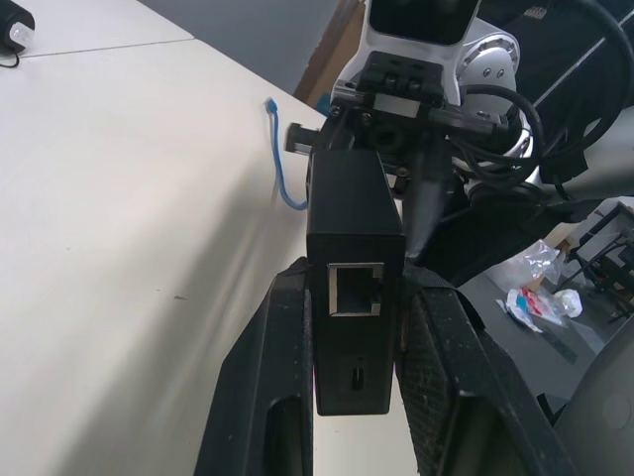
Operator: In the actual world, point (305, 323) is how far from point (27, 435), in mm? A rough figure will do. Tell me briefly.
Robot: Around 137 mm, point to point.
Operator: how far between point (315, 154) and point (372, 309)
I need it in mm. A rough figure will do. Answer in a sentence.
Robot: That's roughly 55 mm.
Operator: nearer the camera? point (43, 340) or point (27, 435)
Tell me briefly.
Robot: point (27, 435)
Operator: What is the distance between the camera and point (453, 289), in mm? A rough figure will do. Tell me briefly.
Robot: Somewhere near 77 mm.
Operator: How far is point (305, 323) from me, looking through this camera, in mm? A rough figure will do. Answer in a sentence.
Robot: The camera is 71 mm from point (305, 323).
